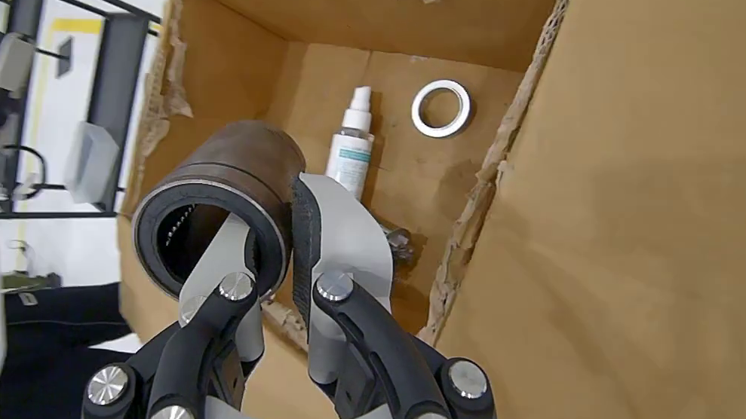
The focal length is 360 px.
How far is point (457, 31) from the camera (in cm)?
24.5
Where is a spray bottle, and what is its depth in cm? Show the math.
Pixel: (350, 154)
Edges: (333, 136), (371, 144)
Span in the image = sqrt((371 - 333)^2 + (144 - 136)^2) = 39 px
True span ≈ 3.8 cm
Depth = focal length * true span / span in the image = 360 * 3.8 / 39 = 35.1 cm
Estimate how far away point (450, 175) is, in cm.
32.2
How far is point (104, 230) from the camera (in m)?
2.108
